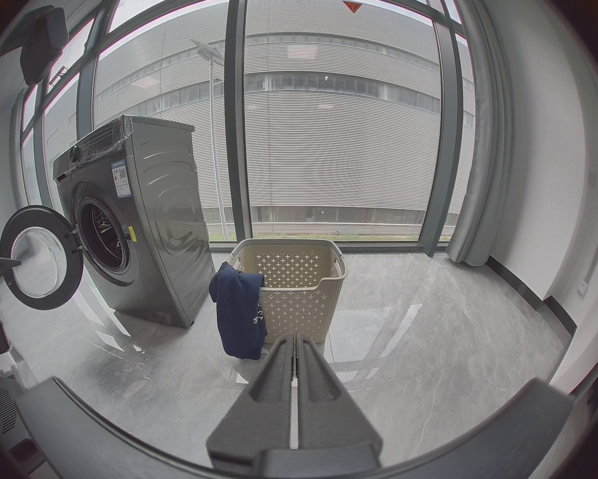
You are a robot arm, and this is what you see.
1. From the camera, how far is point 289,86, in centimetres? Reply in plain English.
The camera is 87.9 centimeters from point 289,86.
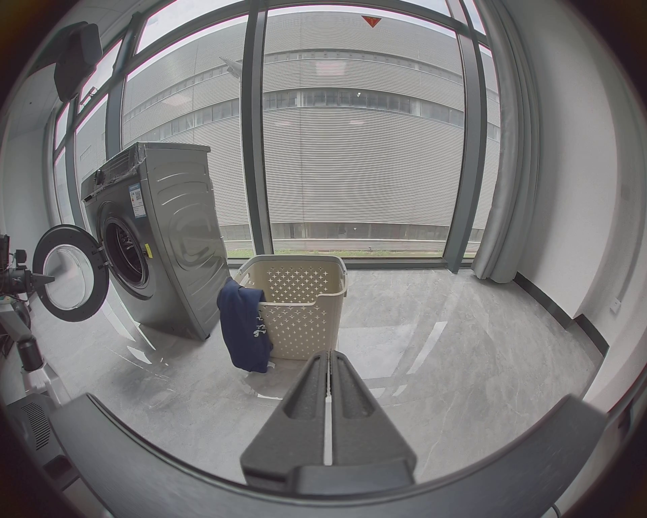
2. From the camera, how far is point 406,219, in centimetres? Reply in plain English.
The camera is 122.4 centimeters from point 406,219.
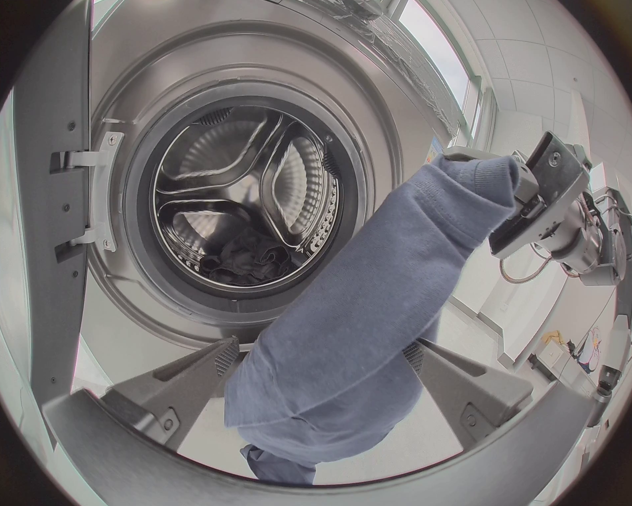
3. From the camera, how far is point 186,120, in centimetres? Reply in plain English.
The camera is 12.2 centimeters from point 186,120.
